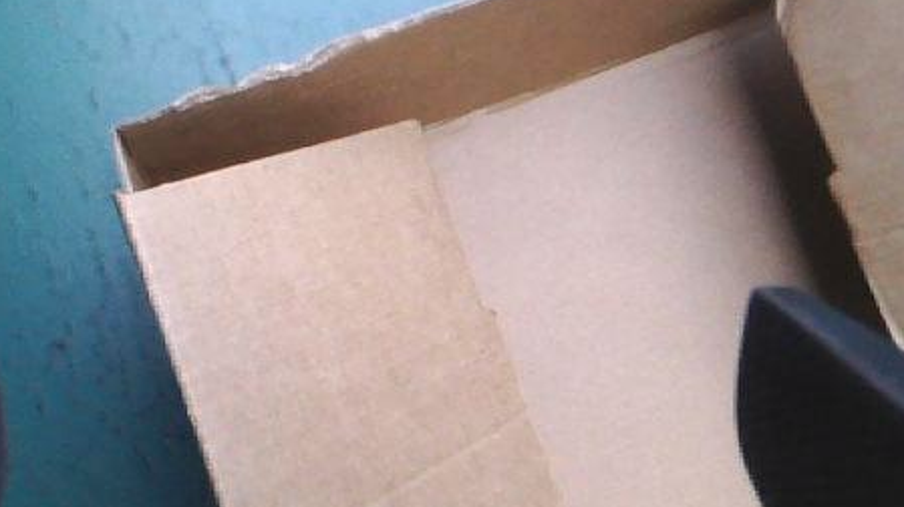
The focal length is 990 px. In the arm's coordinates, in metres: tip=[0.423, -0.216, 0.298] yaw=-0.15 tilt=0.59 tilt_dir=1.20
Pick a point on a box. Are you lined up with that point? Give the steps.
Box: pixel (323, 347)
Going straight down, the gripper lands at: (290, 356)
Error right in the image: about 0.009 m
Error up in the image: about 0.001 m
Image right, in the arm's axes = (cos(yaw), sin(yaw)) = (cos(-0.15), sin(-0.15)) = (0.989, -0.149)
Image up, in the arm's axes = (-sin(yaw), cos(yaw)) = (0.149, 0.989)
Move = error right * image right + error up * image up = 0.009 * (0.989, -0.149) + 0.001 * (0.149, 0.989) = (0.009, 0.000) m
Target = tip + move = (0.423, -0.216) + (0.009, 0.000) = (0.432, -0.216) m
Length of the move = sqrt(0.009^2 + 0.000^2) = 0.009 m
Lined up (within 0.02 m)? 0.009 < 0.02, so yes
